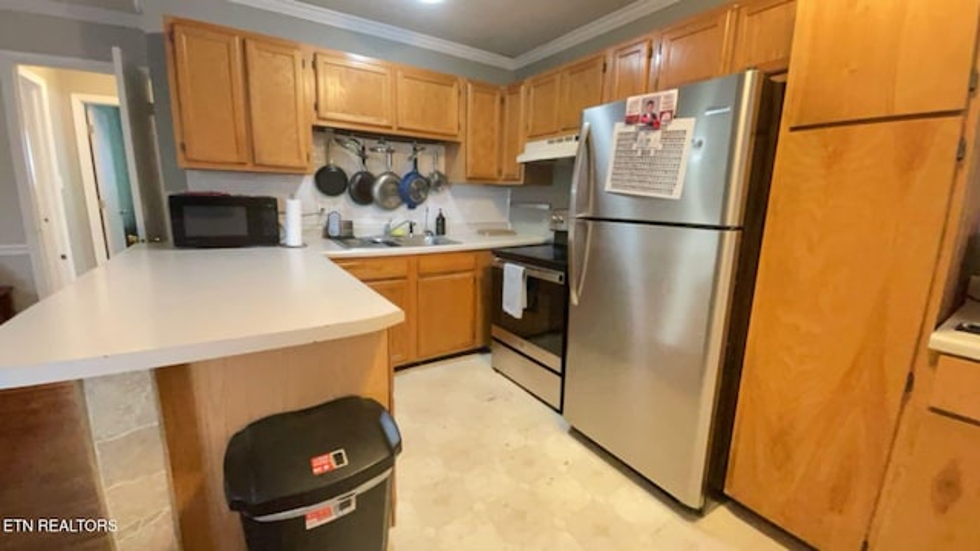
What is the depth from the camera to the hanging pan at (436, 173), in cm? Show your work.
Opposite edges: (433, 150), (441, 190)
Physical size parallel to the image plane ≈ 34.8 cm
Apparent size = sqrt((441 - 433)^2 + (190 - 150)^2) = 41 px
Focal length ≈ 400 px
Distance = focal length * physical size / apparent size = 400 * 34.8 / 41 = 339.5 cm
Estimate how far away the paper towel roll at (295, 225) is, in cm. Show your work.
Opposite edges: (294, 198), (294, 246)
Physical size parallel to the image plane ≈ 28.6 cm
Apparent size = 246 - 198 = 48 px
Distance = focal length * physical size / apparent size = 400 * 28.6 / 48 = 238.3 cm
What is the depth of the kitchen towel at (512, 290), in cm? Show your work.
Opposite edges: (515, 264), (514, 318)
Physical size parallel to the image plane ≈ 35.6 cm
Apparent size = sqrt((515 - 514)^2 + (318 - 264)^2) = 54 px
Distance = focal length * physical size / apparent size = 400 * 35.6 / 54 = 263.7 cm
